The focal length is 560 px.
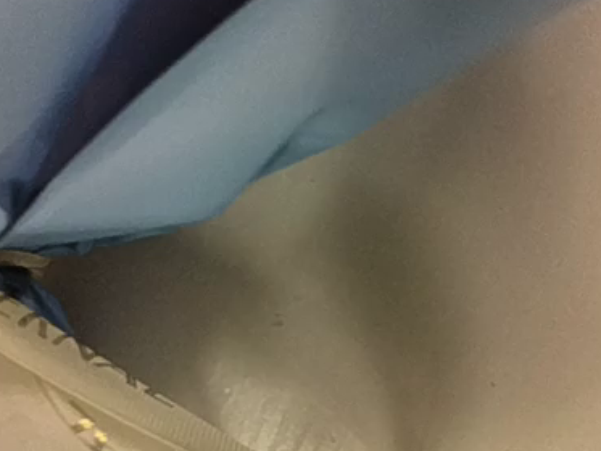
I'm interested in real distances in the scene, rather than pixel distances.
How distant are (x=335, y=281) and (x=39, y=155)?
0.086 meters

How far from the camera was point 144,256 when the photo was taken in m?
0.165

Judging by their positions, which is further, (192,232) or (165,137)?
(192,232)

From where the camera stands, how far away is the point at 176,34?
105mm

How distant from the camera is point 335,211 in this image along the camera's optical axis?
156 millimetres

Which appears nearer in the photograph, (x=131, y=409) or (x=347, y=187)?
(x=131, y=409)

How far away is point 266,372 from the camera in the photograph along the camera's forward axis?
0.516 ft

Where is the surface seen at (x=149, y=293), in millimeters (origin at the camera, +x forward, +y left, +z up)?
(165, 46, -20)

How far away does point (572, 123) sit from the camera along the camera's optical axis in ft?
0.476

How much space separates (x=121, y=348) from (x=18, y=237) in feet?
0.193

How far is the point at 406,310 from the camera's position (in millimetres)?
151

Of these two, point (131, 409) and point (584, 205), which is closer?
point (131, 409)

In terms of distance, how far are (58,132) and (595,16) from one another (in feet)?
0.493

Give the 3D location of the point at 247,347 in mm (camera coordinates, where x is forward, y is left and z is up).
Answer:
(159, 16, -35)

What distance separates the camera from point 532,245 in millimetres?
146

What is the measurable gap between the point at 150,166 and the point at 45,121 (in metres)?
0.024

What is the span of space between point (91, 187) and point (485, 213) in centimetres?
10.3

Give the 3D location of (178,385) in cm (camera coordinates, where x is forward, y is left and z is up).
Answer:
(16.2, 3.8, -4.8)

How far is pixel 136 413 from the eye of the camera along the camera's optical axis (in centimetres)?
10.8

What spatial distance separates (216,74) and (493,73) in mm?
88

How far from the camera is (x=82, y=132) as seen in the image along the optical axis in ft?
0.367
